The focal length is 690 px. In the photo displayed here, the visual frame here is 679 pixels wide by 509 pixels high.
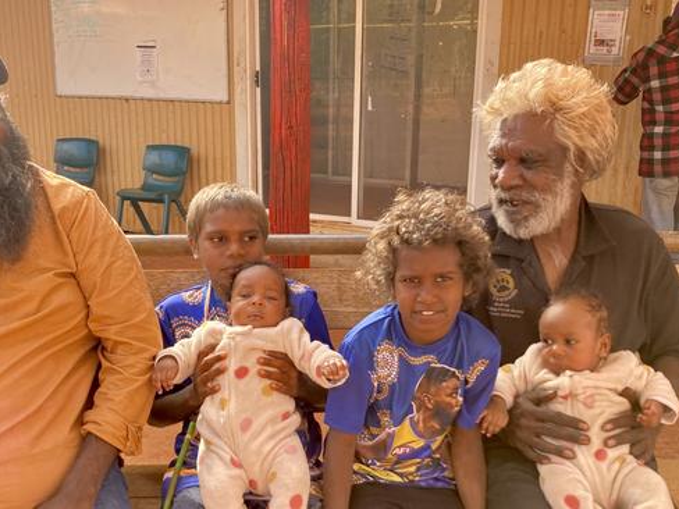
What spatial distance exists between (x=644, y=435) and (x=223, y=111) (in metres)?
6.32

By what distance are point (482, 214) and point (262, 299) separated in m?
0.88

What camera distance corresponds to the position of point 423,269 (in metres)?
1.98

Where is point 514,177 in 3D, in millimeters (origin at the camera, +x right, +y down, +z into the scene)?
(568, -251, 2277)

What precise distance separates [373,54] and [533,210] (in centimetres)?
542

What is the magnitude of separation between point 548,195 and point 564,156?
0.45 feet

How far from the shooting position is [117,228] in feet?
6.88

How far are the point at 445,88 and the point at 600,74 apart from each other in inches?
58.5

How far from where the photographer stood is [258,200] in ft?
7.84

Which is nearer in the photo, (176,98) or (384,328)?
(384,328)

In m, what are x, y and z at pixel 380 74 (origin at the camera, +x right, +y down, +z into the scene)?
(0.43, -1.90, 7.35)

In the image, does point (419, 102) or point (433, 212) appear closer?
point (433, 212)

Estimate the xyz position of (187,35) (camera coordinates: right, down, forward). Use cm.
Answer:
(-164, -236, 744)

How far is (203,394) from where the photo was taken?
6.82 feet

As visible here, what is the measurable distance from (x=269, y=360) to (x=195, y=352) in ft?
0.78

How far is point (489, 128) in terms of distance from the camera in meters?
2.41

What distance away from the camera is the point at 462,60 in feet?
23.2

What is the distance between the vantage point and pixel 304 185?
16.0 feet

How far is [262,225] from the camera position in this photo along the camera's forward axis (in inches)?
92.9

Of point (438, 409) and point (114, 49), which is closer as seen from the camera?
point (438, 409)

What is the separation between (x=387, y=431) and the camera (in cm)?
207
